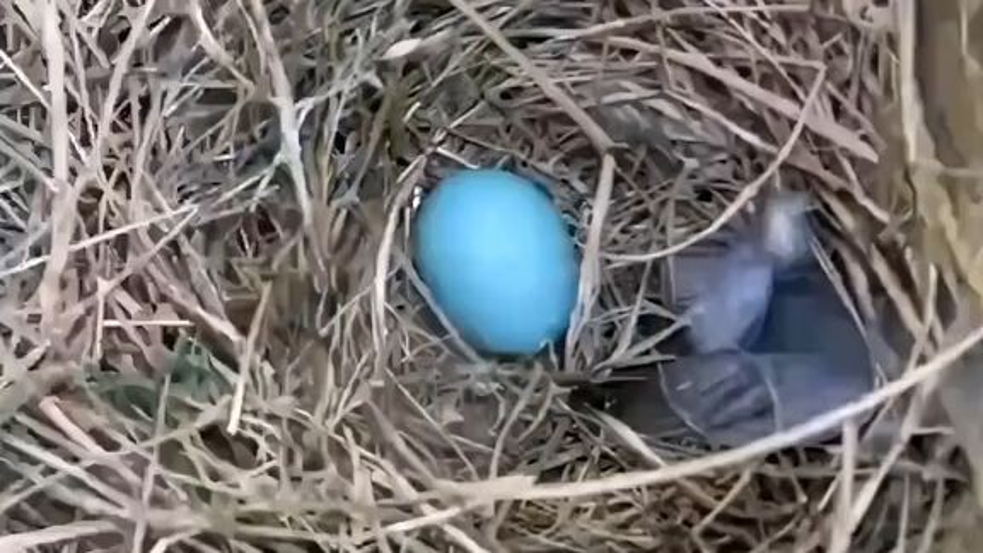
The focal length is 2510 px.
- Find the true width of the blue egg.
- roughly 1.6 cm
